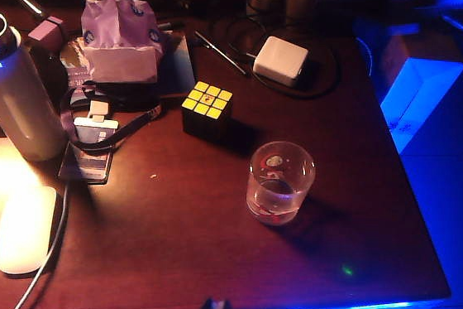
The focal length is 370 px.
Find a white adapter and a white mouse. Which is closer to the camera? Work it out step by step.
White adapter: at (280, 60), depth: about 64.7 cm
White mouse: at (25, 227), depth: about 45.4 cm
Compare the depths: 45.4 < 64.7
Answer: white mouse
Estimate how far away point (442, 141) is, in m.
1.682
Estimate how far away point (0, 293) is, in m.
0.424
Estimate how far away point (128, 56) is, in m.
0.548
